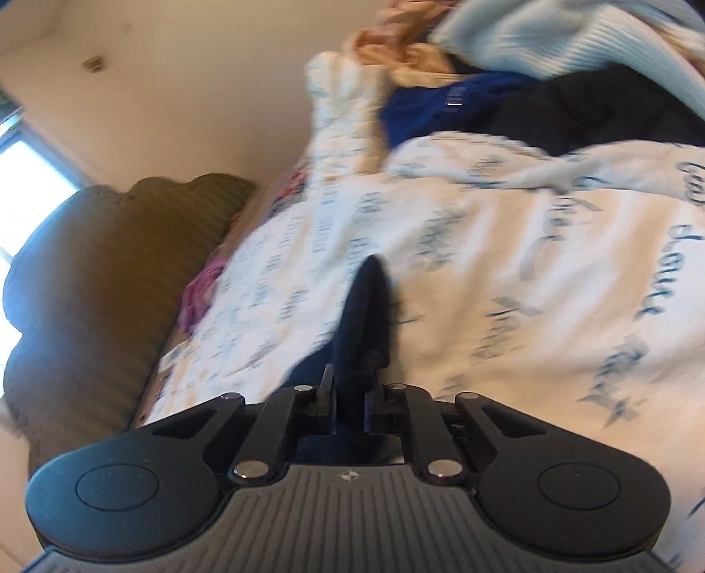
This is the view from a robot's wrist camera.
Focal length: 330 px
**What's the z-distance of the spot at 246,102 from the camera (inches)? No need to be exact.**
Roughly 60 in.

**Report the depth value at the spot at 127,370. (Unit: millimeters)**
The depth is 1032 mm.

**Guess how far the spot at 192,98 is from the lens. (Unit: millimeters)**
About 1502 mm.

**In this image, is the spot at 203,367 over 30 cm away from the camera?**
Yes.

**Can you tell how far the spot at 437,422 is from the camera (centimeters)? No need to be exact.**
7 cm from the camera.

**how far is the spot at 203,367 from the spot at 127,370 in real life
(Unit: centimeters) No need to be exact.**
Roughly 87 cm.

